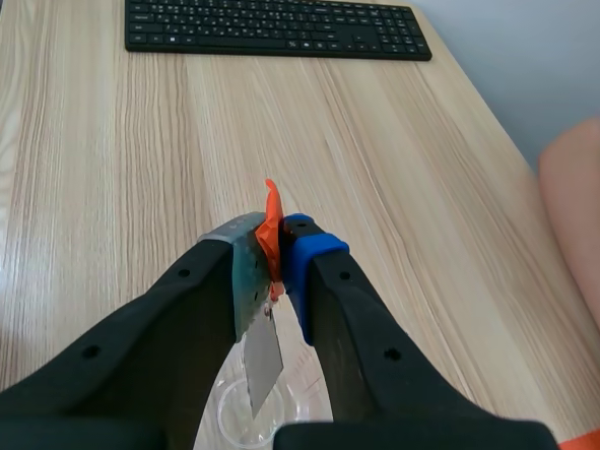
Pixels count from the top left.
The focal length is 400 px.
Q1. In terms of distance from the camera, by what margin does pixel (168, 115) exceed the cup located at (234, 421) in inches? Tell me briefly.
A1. 5.8 in more distance.

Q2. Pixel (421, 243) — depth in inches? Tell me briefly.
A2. Looks like 15.5 in.

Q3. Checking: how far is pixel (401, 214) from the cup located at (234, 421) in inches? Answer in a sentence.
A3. My estimate is 9.7 in.

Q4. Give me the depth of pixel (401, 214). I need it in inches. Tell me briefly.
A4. Looks like 16.1 in.

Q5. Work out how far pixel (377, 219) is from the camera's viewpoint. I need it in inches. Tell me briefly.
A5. Approximately 15.7 in.

